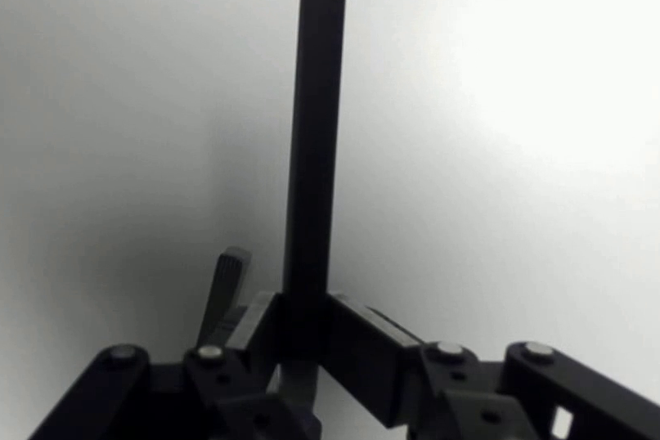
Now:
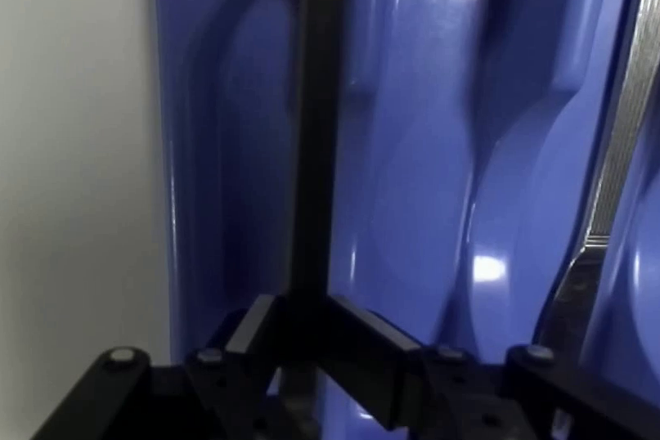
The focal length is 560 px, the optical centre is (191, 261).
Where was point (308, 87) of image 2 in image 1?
moved
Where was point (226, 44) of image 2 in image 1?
out of view
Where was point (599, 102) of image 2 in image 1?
out of view
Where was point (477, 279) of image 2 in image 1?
out of view
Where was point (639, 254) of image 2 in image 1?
out of view
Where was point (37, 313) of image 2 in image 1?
out of view
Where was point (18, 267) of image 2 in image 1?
out of view
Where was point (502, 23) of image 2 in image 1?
out of view
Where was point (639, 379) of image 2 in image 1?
out of view
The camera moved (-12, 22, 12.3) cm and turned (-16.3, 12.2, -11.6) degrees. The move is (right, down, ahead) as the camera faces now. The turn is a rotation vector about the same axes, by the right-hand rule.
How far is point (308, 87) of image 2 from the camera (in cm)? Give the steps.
Same point in image 1: it moved, so can't triangulate
Depth ≈ 14.5 cm
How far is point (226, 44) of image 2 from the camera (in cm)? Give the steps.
Same point in image 1: out of view, so can't triangulate
Depth ≈ 23.3 cm
